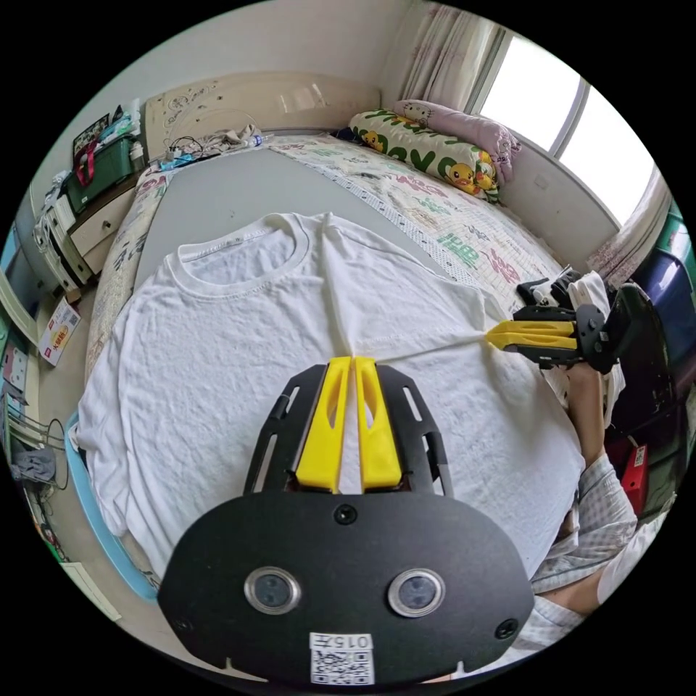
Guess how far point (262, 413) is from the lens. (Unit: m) Close to 0.218 m.
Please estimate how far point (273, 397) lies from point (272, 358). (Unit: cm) It comes to 5.1 cm.
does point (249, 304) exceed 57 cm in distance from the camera no
